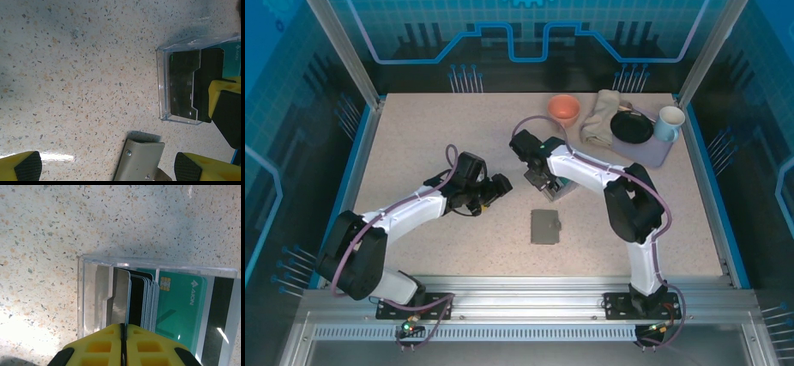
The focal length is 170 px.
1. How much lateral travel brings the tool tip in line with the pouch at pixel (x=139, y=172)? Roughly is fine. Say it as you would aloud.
right by four centimetres
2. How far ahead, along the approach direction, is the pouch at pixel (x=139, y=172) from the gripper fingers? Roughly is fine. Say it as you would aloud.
nine centimetres
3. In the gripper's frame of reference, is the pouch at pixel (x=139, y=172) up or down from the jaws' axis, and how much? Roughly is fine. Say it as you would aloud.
down by twelve centimetres
